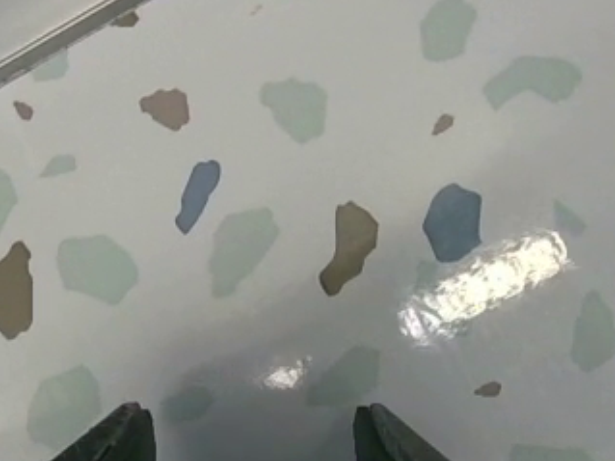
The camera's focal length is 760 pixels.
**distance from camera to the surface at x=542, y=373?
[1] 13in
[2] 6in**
[2]

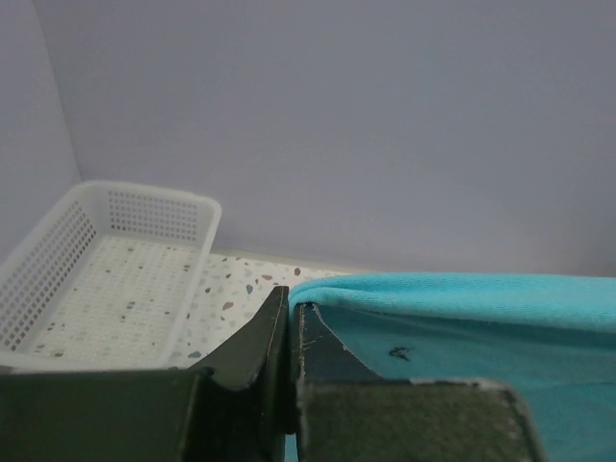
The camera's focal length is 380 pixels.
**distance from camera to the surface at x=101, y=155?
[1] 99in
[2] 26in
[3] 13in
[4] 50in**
[2]

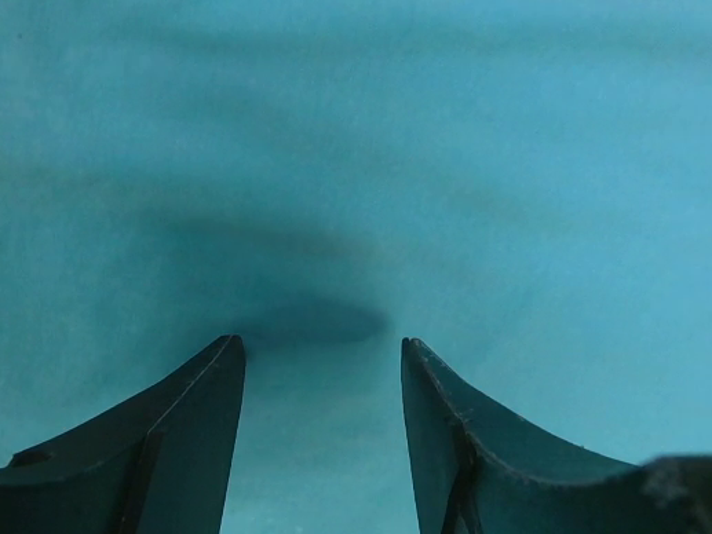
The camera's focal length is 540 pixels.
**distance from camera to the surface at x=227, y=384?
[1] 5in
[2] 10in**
[1]

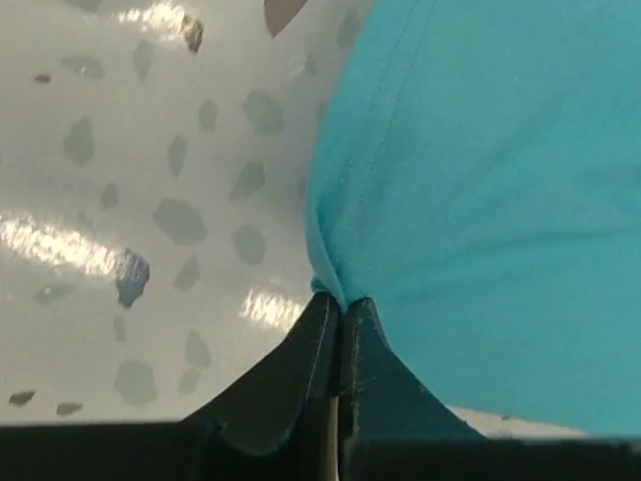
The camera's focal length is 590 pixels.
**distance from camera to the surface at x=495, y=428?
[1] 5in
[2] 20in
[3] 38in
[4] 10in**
[4]

